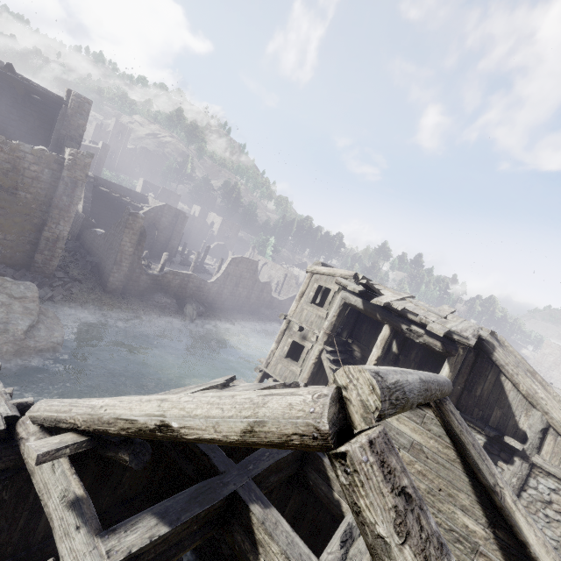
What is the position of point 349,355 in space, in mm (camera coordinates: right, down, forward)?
(3202, 3488, 13055)

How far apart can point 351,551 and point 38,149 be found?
24.4m

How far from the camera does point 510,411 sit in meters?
9.58

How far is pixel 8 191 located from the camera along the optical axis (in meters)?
17.4

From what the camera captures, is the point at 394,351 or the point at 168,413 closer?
the point at 168,413

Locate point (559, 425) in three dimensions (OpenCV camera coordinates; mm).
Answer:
(8662, 4501, 8703)

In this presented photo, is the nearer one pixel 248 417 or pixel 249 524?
pixel 248 417

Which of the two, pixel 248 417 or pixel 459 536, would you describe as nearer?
pixel 248 417

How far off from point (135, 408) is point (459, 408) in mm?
11566

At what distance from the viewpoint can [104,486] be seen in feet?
19.5

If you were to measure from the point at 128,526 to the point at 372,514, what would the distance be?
11.2 feet

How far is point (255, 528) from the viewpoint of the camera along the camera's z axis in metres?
4.27

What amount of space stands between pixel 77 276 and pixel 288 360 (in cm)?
2045

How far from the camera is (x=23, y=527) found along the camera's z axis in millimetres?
4902

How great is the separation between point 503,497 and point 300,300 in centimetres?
947

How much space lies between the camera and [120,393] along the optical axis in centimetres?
1482

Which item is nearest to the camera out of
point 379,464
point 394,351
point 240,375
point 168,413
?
point 379,464

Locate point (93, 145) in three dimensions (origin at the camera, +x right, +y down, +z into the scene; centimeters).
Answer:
(-3194, -2297, 4788)

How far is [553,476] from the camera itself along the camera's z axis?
8672mm

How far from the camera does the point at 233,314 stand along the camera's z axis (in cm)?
3472

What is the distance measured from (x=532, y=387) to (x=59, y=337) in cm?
2116

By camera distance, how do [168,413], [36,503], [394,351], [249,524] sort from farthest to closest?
[394,351], [36,503], [249,524], [168,413]

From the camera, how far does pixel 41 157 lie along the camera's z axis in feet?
58.5
